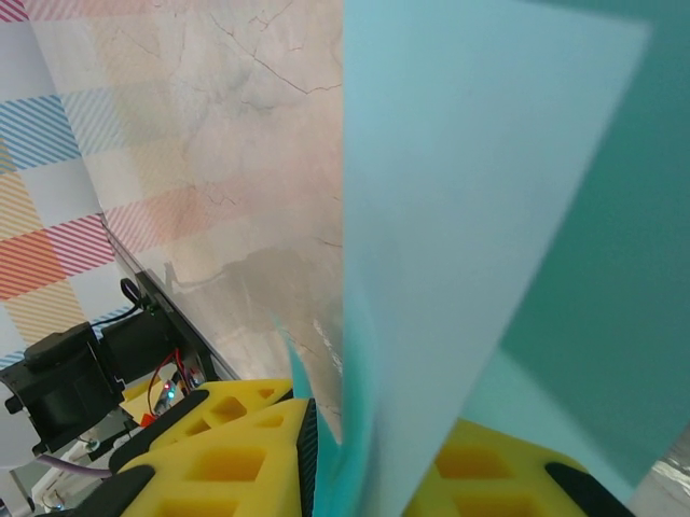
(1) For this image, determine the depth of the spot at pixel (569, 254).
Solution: approx. 7.9 cm
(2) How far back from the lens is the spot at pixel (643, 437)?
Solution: approx. 8.1 cm
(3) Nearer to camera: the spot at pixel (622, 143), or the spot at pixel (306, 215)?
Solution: the spot at pixel (622, 143)
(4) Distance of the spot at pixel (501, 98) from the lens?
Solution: approx. 7.8 cm
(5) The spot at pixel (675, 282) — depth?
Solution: approx. 6.7 cm
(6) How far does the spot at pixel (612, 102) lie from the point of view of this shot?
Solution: approx. 6.5 cm
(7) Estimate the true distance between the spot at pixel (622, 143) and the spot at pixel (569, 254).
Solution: approx. 2.2 cm
